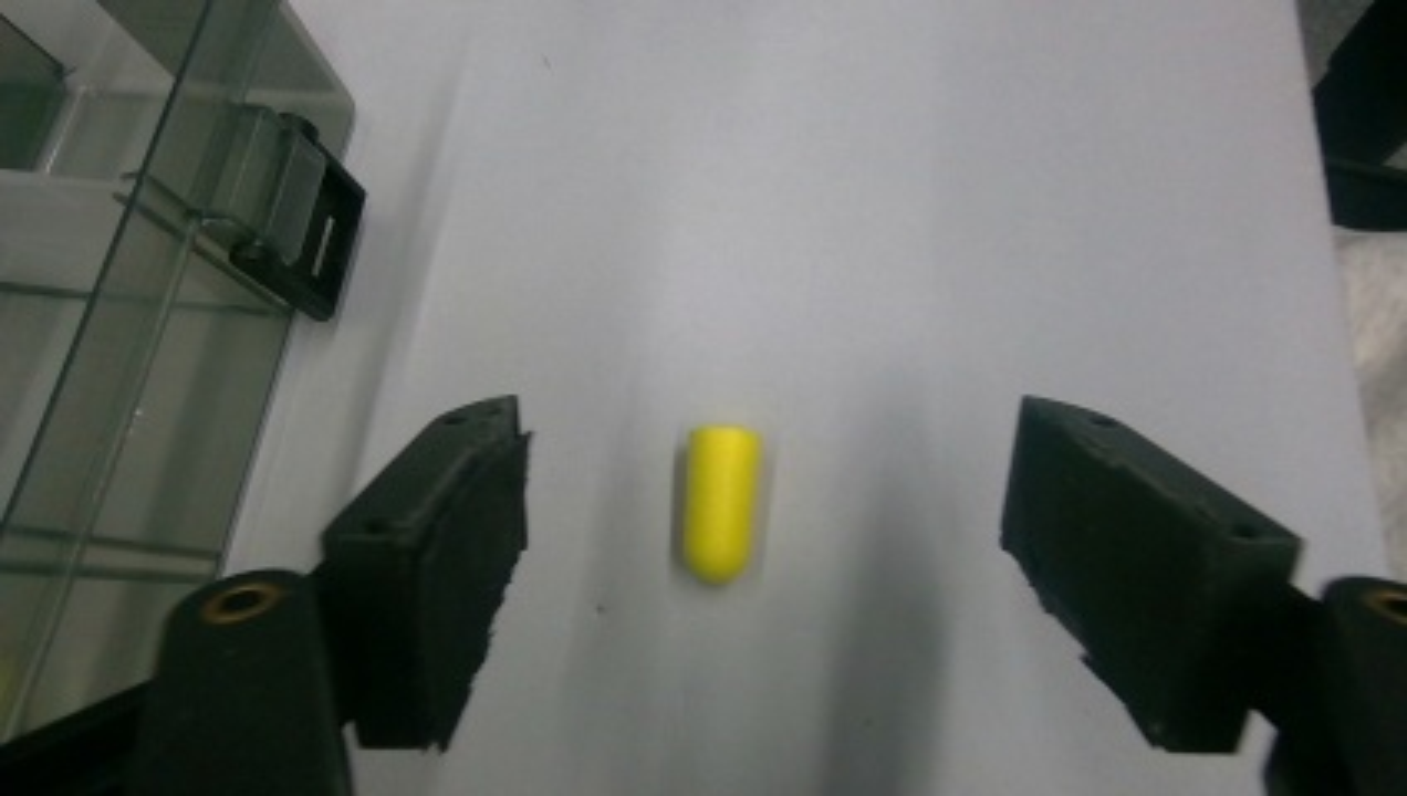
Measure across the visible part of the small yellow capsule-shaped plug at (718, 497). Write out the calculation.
True span ≈ 2.6 cm
Opposite edges: (718, 426), (718, 585)
Span in pixels = 585 - 426 = 159 px
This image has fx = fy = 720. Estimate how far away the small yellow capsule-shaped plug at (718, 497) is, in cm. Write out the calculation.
Distance = focal length · true span / span in pixels = 720 · 2.6 / 159 = 11.8 cm
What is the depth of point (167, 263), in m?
0.102
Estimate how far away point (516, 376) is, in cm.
13.4
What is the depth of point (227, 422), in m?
0.120
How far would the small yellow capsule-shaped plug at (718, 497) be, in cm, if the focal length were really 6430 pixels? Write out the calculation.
Distance = focal length · true span / span in pixels = 6430 · 2.6 / 159 = 105.1 cm
